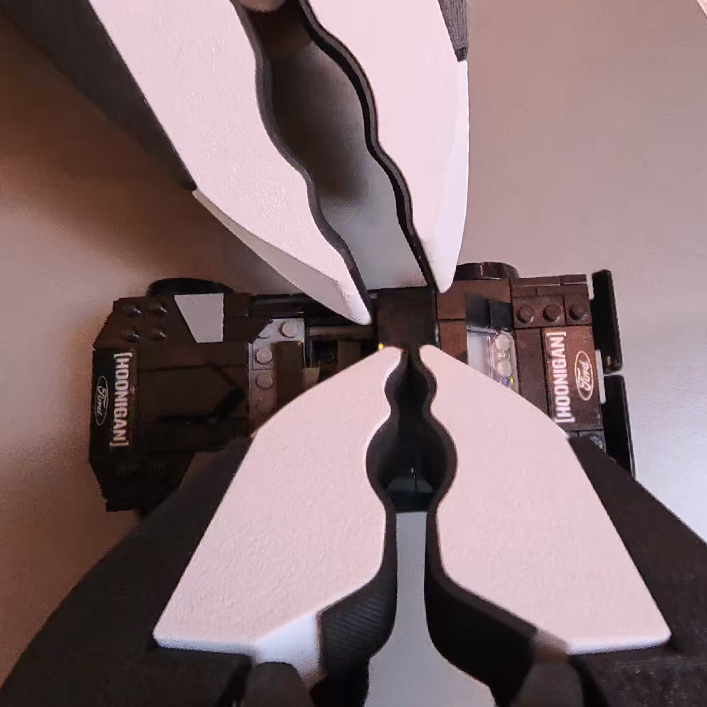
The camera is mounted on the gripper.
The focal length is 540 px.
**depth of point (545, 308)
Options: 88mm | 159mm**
159mm

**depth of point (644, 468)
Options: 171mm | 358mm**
171mm

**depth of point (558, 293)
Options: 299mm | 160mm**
160mm

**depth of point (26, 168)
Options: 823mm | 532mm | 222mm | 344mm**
222mm

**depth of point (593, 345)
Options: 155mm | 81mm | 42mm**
155mm

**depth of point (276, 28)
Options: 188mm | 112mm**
188mm

